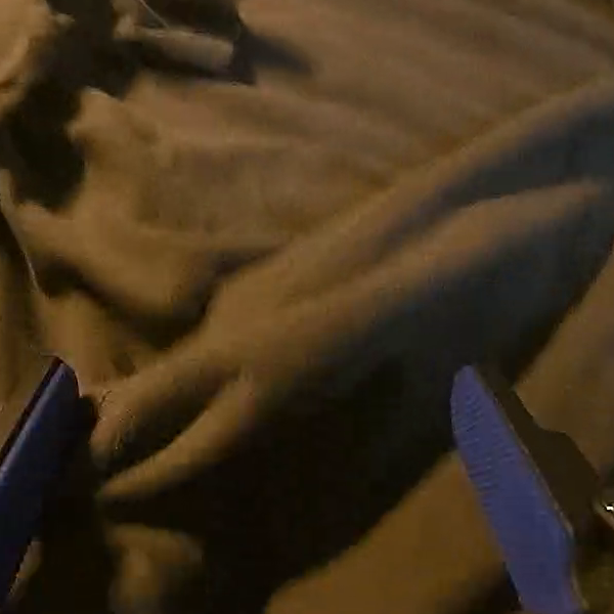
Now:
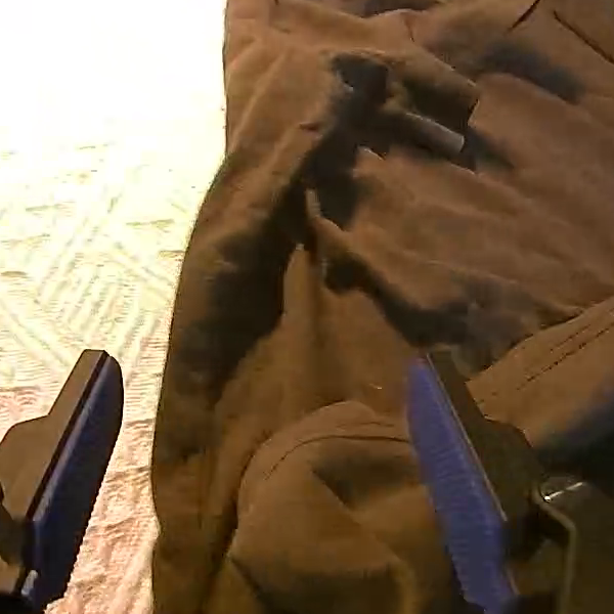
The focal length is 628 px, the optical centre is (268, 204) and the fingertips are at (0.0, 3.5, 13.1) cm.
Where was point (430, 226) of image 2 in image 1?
[182, 178]
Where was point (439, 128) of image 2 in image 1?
[196, 41]
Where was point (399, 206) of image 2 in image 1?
[133, 161]
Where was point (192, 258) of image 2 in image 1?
out of view
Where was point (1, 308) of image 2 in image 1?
out of view
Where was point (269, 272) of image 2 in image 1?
out of view
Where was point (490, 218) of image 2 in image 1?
[273, 147]
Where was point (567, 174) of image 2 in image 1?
[388, 65]
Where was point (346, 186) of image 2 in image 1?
[65, 148]
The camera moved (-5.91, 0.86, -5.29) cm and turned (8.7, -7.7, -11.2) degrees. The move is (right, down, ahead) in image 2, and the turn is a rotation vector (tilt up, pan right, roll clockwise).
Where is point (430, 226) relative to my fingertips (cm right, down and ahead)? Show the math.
Same point in image 1: (182, 178)
Lens distortion: small
Without the rotation = (182, 178) rotated by (-8.7, 7.7, 11.2) degrees = (264, 265)
Parallax in x = 264 - 430 = -166 px
Pixels from centre = 264 - 268 = -4 px
Depth = (focal length * move right - pixels from centre * move ahead) / parallax = (628 * (-5.91) - (-4) * (-5.29)) / (-166) = (-3711.48 - 21.16) / (-166) = -3732.64 / (-166) = 22.5 cm
Right of the camera = (x - centre x) * depth / focal length = (430 - 268) * 22.5 / 628 = 5.8 cm
Down from the camera = (y - centre y) * depth / focal length = (226 - 204) * 22.5 / 628 = 0.8 cm
From the fingertips = (right, down, depth) - fingertips = (5.8, 0.8, 22.5) - (0.0, 3.5, 13.1) = (5.8, -2.7, 9.4) cm
Between the fingers? no
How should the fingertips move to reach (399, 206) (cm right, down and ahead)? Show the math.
Same point in image 1: (133, 161)
Lens distortion: small
Without the rotation = (133, 161) rotated by (-8.7, 7.7, 11.2) degrees = (221, 239)
Parallax in x = 221 - 399 = -178 px
Pixels from centre = 221 - 268 = -47 px
Depth = (focal length * move right - pixels from centre * move ahead) / parallax = (628 * (-5.91) - (-47) * (-5.29)) / (-178) = (-3711.48 - 248.63) / (-178) = -3960.11 / (-178) = 22.2 cm
Right of the camera = (x - centre x) * depth / focal length = (399 - 268) * 22.2 / 628 = 4.6 cm
Down from the camera = (y - centre y) * depth / focal length = (206 - 204) * 22.2 / 628 = 0.1 cm
From the fingertips = (right, down, depth) - fingertips = (4.6, 0.1, 22.2) - (0.0, 3.5, 13.1) = (4.6, -3.4, 9.1) cm
Between the fingers? no
